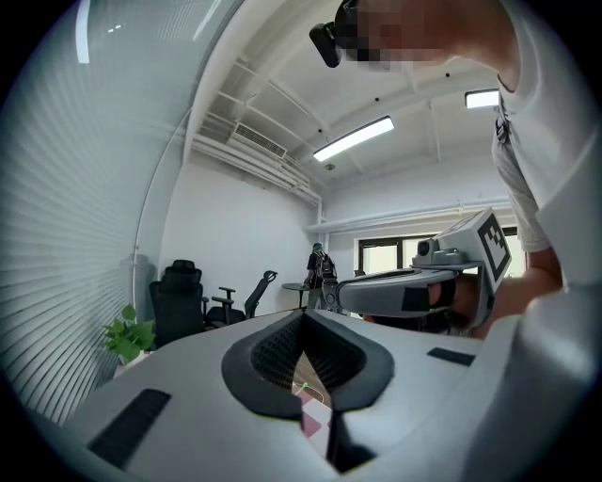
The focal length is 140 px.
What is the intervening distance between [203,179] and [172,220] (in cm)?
80.6

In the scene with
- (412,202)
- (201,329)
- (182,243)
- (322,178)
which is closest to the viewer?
(201,329)

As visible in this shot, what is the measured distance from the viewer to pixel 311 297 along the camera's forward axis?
226.5 centimetres

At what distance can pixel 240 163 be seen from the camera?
78.20 inches

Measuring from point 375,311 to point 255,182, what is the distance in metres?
2.91

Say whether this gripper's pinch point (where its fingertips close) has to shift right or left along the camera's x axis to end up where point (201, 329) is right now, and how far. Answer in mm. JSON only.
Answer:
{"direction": "left", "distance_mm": 983}

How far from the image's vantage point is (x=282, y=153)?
213.6cm

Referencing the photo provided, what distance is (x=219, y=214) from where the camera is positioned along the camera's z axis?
2.06 meters

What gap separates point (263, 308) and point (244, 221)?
5.391ft

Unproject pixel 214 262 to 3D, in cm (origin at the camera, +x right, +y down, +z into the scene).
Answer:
(-136.8, 36.5, 195.0)

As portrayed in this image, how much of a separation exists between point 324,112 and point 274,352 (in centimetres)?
256.9

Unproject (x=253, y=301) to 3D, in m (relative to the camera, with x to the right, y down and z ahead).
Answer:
(-0.624, 0.782, 1.608)

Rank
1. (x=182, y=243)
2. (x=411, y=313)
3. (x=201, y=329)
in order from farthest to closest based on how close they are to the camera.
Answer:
(x=182, y=243), (x=201, y=329), (x=411, y=313)

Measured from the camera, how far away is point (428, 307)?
0.08m

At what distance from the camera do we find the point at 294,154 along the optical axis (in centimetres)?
259.4

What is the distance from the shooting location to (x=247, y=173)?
8.077 ft

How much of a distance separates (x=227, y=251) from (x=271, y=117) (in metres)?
2.25

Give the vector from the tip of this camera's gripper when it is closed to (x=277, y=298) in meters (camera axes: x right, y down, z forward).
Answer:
(-0.551, 1.160, 2.573)

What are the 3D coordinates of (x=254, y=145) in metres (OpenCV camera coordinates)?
(-0.753, -1.412, 1.858)

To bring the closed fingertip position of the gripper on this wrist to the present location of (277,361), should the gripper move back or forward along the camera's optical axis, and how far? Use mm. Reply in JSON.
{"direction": "back", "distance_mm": 41}

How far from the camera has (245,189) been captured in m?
2.43

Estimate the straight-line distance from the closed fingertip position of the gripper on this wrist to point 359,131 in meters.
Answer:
1.98

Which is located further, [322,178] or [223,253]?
[322,178]

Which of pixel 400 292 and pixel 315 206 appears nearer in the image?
pixel 400 292

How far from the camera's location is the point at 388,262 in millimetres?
2736

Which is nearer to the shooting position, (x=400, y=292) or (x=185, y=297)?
(x=400, y=292)

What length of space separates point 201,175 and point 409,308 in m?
2.67
